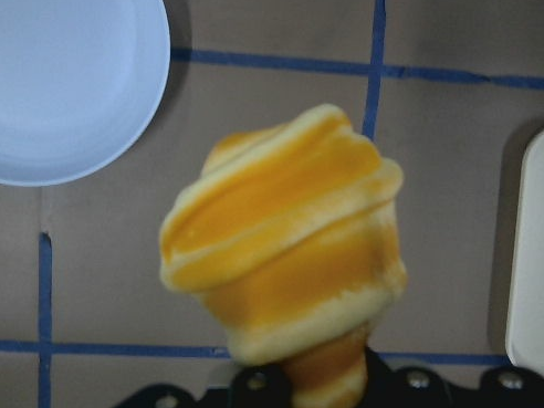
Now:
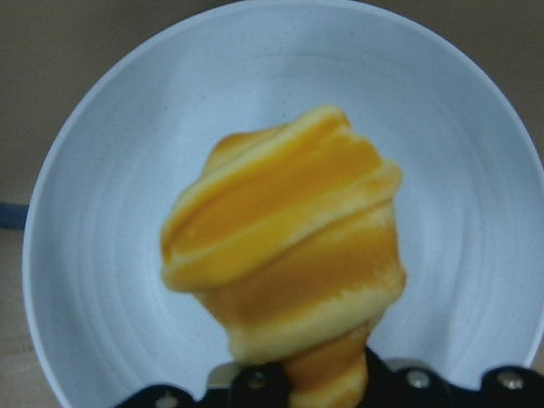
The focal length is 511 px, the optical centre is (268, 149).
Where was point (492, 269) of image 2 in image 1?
[149, 46]
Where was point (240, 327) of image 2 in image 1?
moved
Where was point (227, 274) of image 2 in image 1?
moved
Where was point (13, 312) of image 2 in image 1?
out of view
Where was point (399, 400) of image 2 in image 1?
on the gripper
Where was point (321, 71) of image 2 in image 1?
out of view
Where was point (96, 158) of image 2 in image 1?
out of view
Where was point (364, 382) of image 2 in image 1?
on the gripper
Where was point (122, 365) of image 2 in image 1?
out of view
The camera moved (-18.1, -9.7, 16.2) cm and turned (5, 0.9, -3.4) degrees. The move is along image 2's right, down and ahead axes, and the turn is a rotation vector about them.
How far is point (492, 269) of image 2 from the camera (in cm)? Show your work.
Match in image 1: (149, 46)
Lens distortion: small
With the camera's turn undone = (149, 46) rotated by (-5, -0.9, 3.4) degrees = (147, 84)
Parallax in x = 147 - 492 = -345 px
Pixels from centre = 147 - 268 = -121 px
Depth = (focal length * move right - pixels from centre * move ahead) / parallax = (511 * (-18.1) - (-121) * 16.2) / (-345) = (-9249.1 - (-1960.2)) / (-345) = -7288.9 / (-345) = 21.1 cm
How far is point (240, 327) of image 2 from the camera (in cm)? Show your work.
Match in image 1: it moved, so can't triangulate
Depth by eye ~ 11.0 cm
